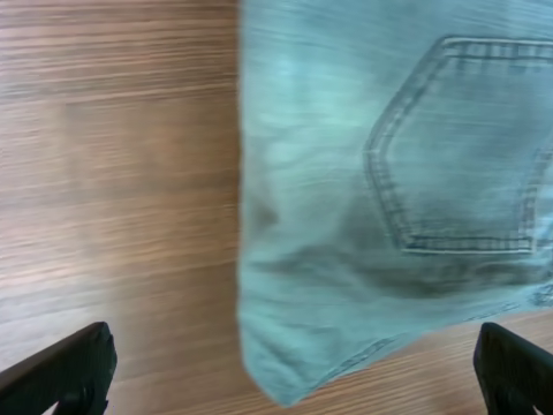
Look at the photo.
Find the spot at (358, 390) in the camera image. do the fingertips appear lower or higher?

The fingertips are higher in the camera image.

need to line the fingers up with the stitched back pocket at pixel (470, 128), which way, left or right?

The stitched back pocket at pixel (470, 128)? right.

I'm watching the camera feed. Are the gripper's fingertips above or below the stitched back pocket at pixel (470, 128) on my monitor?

The gripper's fingertips appear below the stitched back pocket at pixel (470, 128) in the image.

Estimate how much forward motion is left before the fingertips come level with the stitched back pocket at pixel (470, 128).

16.8 cm from the fingertips.

